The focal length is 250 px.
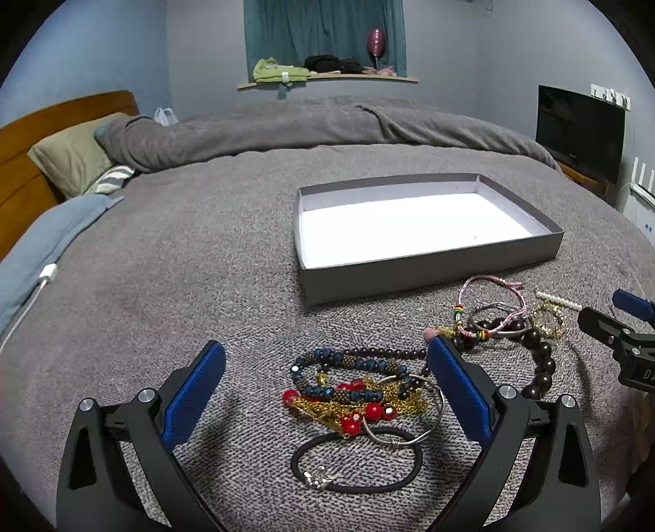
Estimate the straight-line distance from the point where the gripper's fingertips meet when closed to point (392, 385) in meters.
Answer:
0.051

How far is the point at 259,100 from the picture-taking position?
1.817 metres

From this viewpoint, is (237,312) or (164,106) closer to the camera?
(237,312)

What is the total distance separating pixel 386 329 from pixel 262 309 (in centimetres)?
10.0

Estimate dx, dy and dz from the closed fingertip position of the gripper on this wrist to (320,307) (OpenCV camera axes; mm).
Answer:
(-5, -5, 66)

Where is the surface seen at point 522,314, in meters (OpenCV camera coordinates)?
(0.161, 0.037, 0.159)

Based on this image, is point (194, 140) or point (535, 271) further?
point (194, 140)

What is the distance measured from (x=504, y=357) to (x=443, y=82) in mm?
2688

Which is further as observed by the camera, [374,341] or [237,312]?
[237,312]

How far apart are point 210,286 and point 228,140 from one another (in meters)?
0.676

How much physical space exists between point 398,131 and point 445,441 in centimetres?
77.7

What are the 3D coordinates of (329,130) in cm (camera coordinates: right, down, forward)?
(0.6, -42.5, 68.2)

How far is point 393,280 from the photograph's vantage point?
19.3 cm

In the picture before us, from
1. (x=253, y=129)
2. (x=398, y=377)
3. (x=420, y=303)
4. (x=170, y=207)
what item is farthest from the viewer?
(x=253, y=129)

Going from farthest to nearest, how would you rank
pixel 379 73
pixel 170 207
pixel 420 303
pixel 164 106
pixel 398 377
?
pixel 379 73 > pixel 164 106 > pixel 170 207 > pixel 420 303 > pixel 398 377

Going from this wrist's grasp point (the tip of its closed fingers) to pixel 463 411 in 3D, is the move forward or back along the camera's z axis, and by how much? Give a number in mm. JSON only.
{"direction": "back", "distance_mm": 60}

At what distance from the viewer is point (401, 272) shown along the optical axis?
18.8 cm

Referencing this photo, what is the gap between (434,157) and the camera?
0.551m

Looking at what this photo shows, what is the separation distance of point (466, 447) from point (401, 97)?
257.0 cm

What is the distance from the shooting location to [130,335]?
0.579 feet

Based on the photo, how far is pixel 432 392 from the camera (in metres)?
0.126

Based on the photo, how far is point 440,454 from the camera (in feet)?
0.305

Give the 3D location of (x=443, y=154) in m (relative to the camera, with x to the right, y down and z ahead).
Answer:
(0.318, -0.316, 0.583)

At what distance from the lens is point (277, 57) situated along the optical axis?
74.34 inches

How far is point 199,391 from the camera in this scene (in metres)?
0.081

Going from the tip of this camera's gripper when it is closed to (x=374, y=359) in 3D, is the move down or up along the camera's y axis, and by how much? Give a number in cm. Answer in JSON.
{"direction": "down", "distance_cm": 2.4}

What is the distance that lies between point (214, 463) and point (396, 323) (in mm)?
152
